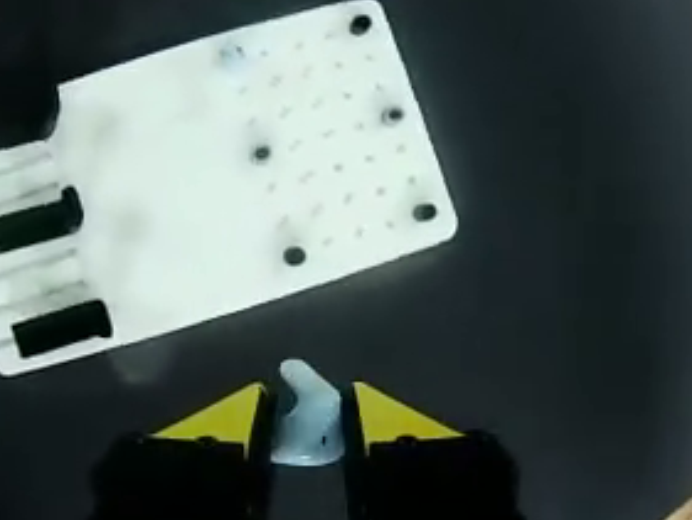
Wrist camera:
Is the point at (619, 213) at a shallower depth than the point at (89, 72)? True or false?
false
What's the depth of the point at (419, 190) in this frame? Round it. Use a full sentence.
From the lens, the point at (419, 190) is about 0.30 m away.
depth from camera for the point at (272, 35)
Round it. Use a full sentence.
From the viewpoint of this photo, the point at (272, 35) is 0.29 m away.
